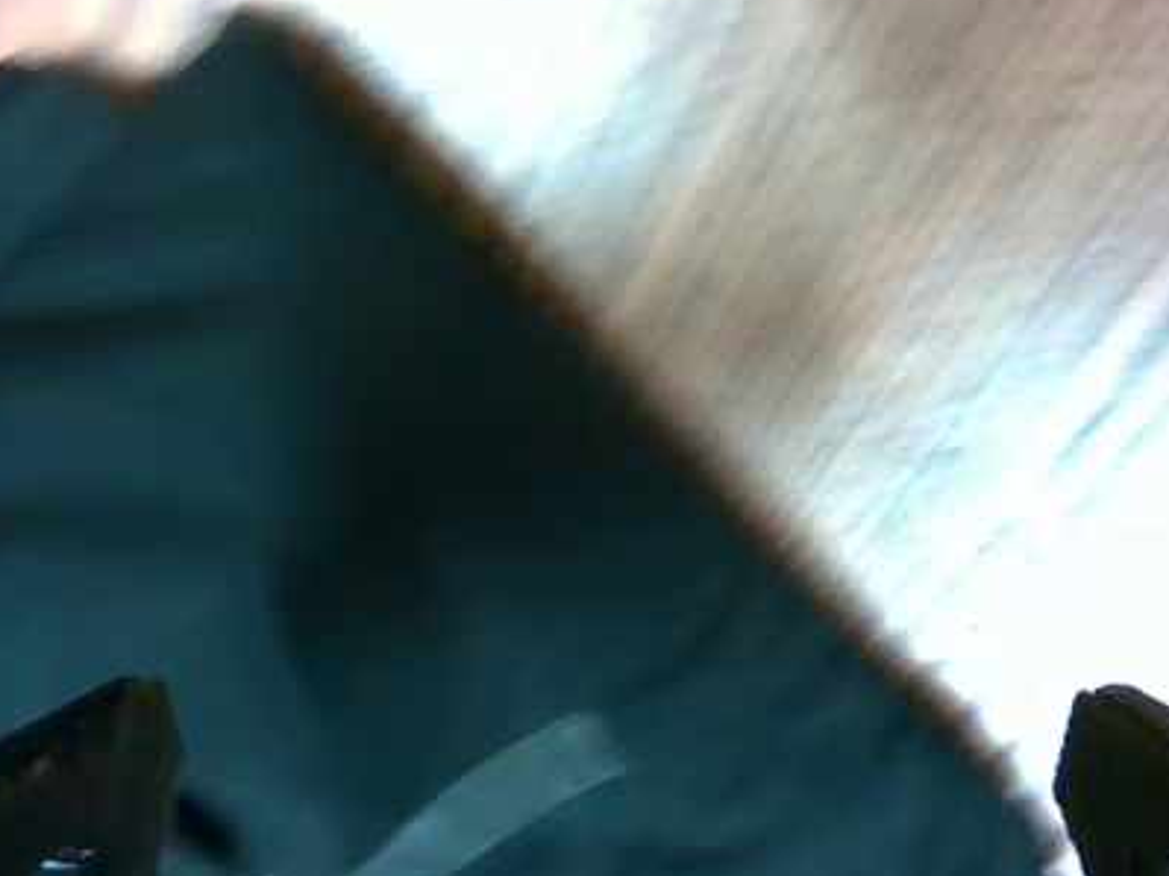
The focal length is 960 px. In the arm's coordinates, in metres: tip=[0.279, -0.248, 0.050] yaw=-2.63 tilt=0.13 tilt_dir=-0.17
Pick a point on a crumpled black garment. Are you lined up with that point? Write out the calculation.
Crumpled black garment: at (245, 536)
Going straight down, the gripper lands at: (655, 491)
Error right in the image ≈ -0.068 m
Error up in the image ≈ -0.012 m
Image right, in the arm's axes = (cos(yaw), sin(yaw)) = (cos(-2.63), sin(-2.63)) = (-0.872, -0.490)
Image up, in the arm's axes = (-sin(yaw), cos(yaw)) = (0.490, -0.872)
Move = error right · image right + error up · image up = -0.068 · (-0.872, -0.490) + (-0.012) · (0.490, -0.872) = (0.053, 0.044) m
Goal = tip + move = (0.279, -0.248) + (0.053, 0.044) = (0.332, -0.204) m
Distance to move = √(0.053² + 0.044²) = 0.069 m
Lined up (within 0.02 m)? 0.069 ≥ 0.02, so no
